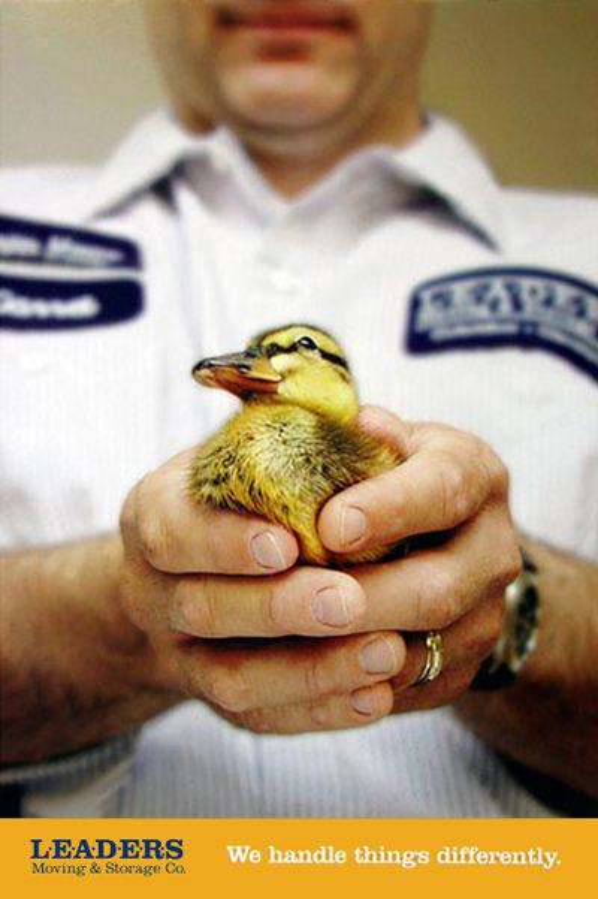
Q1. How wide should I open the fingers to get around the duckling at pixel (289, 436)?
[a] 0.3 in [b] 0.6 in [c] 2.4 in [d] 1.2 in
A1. c

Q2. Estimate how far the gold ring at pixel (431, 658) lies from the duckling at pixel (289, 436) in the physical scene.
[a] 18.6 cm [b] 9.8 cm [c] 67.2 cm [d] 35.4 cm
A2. b

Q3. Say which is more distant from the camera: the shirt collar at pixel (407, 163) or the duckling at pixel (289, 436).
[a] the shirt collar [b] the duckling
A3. a

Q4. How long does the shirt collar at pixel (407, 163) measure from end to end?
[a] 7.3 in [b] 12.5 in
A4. a

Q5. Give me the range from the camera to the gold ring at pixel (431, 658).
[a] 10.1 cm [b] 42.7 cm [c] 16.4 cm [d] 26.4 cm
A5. b

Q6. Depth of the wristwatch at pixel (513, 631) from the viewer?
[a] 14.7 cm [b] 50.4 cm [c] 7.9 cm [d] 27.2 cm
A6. b

